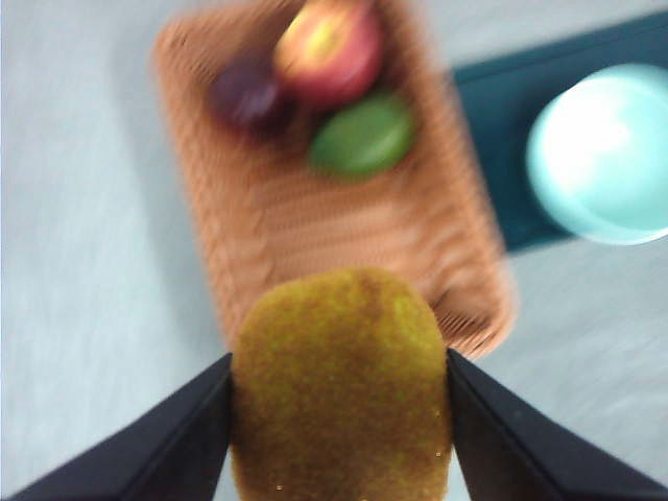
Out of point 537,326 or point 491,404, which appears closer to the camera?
point 491,404

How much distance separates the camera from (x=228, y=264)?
0.337 m

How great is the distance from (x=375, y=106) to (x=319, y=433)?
276mm

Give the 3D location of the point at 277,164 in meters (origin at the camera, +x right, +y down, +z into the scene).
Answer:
(-0.053, -0.071, 0.387)

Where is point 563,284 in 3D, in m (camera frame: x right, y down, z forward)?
(0.176, 0.026, 0.378)

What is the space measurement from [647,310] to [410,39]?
0.277 m

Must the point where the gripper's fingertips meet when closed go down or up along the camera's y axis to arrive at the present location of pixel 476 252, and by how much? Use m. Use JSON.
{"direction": "up", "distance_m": 0.029}

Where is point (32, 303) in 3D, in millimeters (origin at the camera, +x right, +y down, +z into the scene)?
(-259, 44, 400)

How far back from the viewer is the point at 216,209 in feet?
1.127

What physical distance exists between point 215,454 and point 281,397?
0.065 feet

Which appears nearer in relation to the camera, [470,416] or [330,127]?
[470,416]

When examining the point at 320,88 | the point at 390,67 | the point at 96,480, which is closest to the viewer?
the point at 96,480

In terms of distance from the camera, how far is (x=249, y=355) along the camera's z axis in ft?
0.348

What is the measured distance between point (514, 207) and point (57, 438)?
1.366 ft

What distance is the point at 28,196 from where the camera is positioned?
406 mm

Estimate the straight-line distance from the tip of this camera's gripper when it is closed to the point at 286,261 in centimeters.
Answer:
26.3

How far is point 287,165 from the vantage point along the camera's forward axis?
0.386 m

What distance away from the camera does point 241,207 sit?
37.7 cm

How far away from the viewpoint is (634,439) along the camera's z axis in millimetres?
364

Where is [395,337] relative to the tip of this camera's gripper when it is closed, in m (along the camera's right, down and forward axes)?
(0.011, -0.011, -0.020)

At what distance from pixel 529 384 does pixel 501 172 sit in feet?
0.555

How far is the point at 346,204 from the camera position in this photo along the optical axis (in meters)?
0.381

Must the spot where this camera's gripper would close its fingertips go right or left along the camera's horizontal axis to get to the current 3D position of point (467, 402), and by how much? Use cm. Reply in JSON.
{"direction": "right", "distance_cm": 2.5}

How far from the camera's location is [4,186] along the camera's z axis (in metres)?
0.408

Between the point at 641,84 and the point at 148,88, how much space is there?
1.266ft

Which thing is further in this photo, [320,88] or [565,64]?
[565,64]

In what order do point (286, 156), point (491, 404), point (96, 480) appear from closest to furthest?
point (96, 480) < point (491, 404) < point (286, 156)
